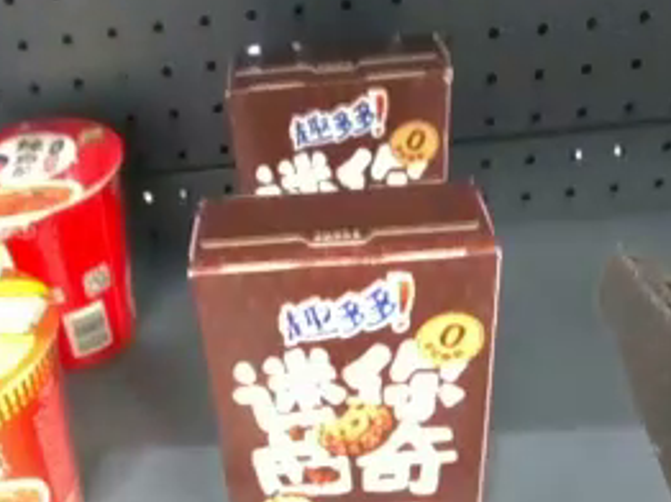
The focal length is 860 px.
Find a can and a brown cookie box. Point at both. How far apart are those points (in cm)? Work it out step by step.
Can: pixel (21, 190), depth ≈ 38.8 cm
Brown cookie box: pixel (341, 280), depth ≈ 24.8 cm
Gap in the image plane ≈ 13.3 cm
Depth gap = 38.8 − 24.8 = 14.0 cm
Straight-line distance = √(gap in the image plane² + depth gap²) = √(13.3² + 14.0²) = 19.3 cm
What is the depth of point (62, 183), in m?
0.390
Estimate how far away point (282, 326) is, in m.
0.259
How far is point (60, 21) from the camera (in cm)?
43.5
